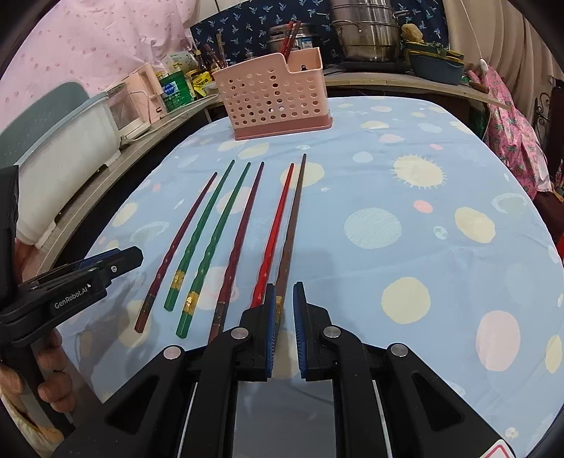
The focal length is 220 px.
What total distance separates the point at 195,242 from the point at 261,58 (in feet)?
0.952

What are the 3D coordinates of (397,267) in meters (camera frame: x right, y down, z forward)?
(0.083, 0.022, 0.143)

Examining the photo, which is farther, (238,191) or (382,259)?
(238,191)

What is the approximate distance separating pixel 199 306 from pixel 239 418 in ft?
0.309

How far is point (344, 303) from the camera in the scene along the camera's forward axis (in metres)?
0.137

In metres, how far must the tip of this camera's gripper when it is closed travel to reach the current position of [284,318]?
0.022

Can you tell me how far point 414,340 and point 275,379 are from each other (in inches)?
3.50

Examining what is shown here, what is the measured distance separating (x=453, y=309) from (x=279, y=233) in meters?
0.155

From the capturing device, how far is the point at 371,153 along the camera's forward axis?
0.248 meters

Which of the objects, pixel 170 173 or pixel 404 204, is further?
pixel 170 173

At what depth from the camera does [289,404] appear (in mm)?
101

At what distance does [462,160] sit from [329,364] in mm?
298

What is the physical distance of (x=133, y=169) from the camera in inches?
16.86

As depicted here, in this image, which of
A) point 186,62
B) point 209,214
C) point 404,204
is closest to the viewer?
point 404,204

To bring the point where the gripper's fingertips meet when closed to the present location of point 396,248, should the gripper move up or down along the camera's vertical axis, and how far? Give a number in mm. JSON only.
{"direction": "up", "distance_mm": 28}

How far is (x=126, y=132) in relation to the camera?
50.6 centimetres

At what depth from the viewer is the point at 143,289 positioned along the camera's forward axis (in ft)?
0.619

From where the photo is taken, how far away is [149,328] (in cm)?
15.6

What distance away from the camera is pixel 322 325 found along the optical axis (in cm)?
8.7

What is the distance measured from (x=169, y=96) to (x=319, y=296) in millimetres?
923

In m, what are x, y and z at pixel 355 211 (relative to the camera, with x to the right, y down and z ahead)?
(0.066, -0.023, 0.190)

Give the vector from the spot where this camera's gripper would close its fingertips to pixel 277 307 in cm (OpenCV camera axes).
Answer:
(-0.5, 1.1, 1.5)

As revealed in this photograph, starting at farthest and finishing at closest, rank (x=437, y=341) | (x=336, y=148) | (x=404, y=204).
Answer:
(x=336, y=148), (x=404, y=204), (x=437, y=341)

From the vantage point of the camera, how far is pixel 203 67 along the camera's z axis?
868 millimetres

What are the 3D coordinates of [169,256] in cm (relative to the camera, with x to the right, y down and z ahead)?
(-12.2, 2.1, 21.0)

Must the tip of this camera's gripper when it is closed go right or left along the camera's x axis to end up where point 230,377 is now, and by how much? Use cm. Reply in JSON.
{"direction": "left", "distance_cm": 1.8}
